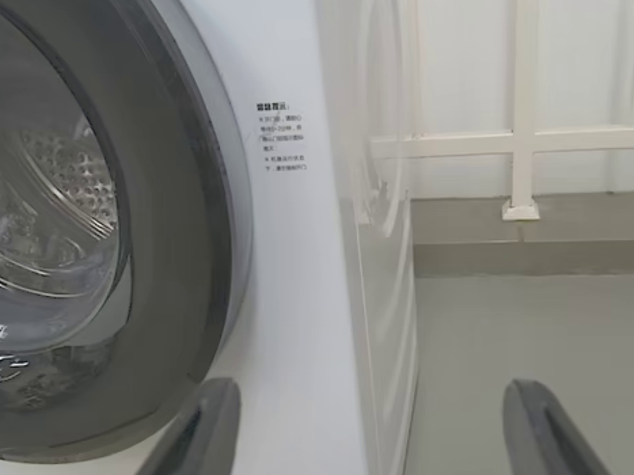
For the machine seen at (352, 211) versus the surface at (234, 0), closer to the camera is the surface at (234, 0).
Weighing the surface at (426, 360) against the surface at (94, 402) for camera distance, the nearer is the surface at (94, 402).
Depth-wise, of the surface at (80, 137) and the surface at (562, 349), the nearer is the surface at (80, 137).
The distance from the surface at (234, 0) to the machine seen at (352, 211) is 0.160 m.
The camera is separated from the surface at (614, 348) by 0.961 m.
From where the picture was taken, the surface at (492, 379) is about 0.924 m away.
